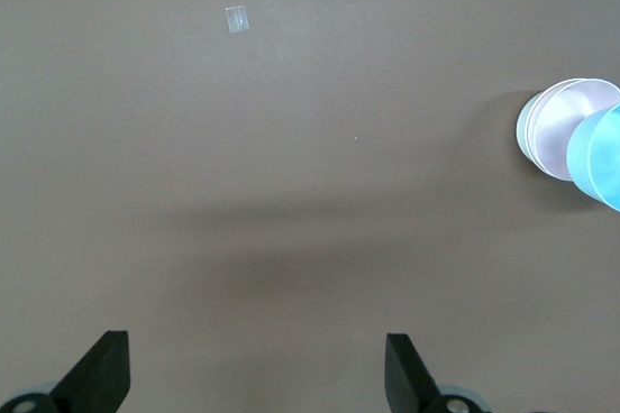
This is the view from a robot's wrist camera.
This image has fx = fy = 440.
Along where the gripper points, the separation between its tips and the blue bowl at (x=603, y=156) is 28.1 cm.
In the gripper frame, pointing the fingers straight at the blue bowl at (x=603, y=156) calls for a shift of 33.2 cm to the right and 5.9 cm up.
